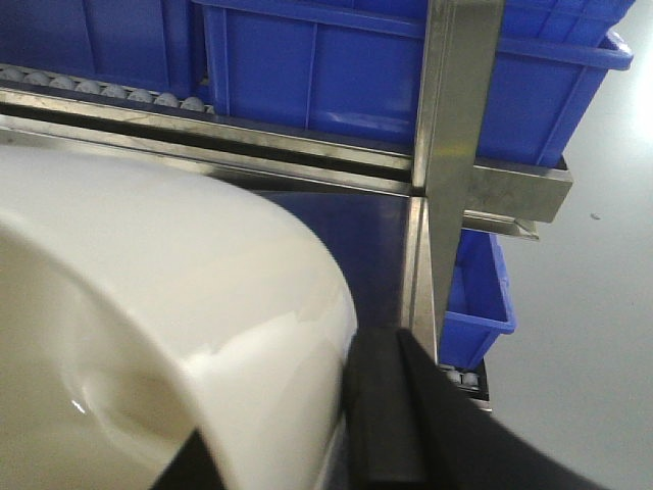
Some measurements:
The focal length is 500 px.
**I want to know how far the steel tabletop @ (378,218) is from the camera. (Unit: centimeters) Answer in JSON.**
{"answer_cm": 54.4}

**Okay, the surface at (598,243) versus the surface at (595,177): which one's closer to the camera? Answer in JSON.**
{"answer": "surface at (598,243)"}

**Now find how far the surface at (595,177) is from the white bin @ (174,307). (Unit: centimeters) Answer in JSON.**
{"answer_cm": 194.0}

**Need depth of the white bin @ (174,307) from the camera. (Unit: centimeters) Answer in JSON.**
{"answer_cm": 7.3}

